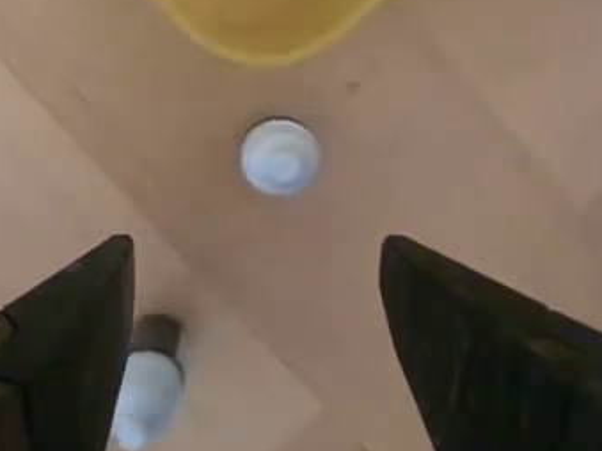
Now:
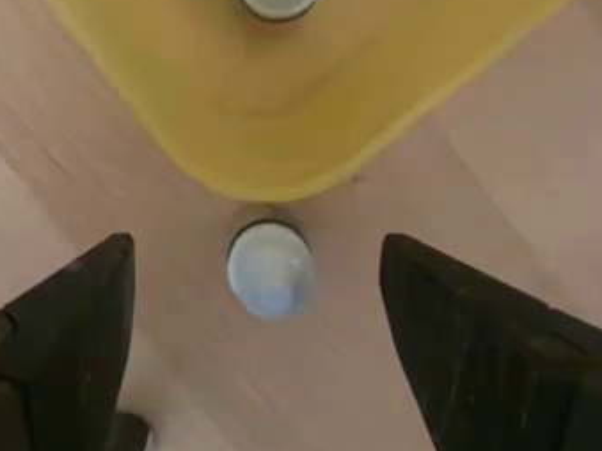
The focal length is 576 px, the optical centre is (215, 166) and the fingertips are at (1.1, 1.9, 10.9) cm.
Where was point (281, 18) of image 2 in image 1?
out of view
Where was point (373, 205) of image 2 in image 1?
[369, 106]
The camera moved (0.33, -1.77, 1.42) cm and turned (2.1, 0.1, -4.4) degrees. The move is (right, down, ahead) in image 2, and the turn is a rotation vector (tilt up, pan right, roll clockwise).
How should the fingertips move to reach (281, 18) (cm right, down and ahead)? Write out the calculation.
Same point in image 1: out of view, so can't triangulate
Estimated depth ≈ 11.9 cm
Right of the camera = (x - centre x) * depth / focal length = (281 - 215) * 11.9 / 576 = 1.4 cm
Down from the camera = (y - centre y) * depth / focal length = (18 - 166) * 11.9 / 576 = -3.1 cm
From the fingertips = (right, down, depth) - fingertips = (1.4, -3.1, 11.9) - (1.1, 1.9, 10.9) = (0.3, -5.0, 1.0) cm
Between the fingers? no
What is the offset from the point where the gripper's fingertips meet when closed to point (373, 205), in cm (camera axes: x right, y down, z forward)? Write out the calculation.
Same point in image 1: (369, 106)
Lens distortion: small
Without the rotation = (369, 106) rotated by (-2.1, -0.1, 4.4) degrees = (371, 139)
Parallax in y = 139 - 205 = -66 px
Pixels from centre = 139 - 166 = -27 px
Depth = (focal length * move down - pixels from centre * move ahead) / parallax = (576 * (-1.77) - (-27) * 1.42) / (-66) = (-1019.52 - (-38.34)) / (-66) = -981.18 / (-66) = 14.9 cm
Right of the camera = (x - centre x) * depth / focal length = (373 - 215) * 14.9 / 576 = 4.1 cm
Down from the camera = (y - centre y) * depth / focal length = (205 - 166) * 14.9 / 576 = 1.0 cm
From the fingertips = (right, down, depth) - fingertips = (4.1, 1.0, 14.9) - (1.1, 1.9, 10.9) = (3.0, -0.9, 4.0) cm
Between the fingers? no
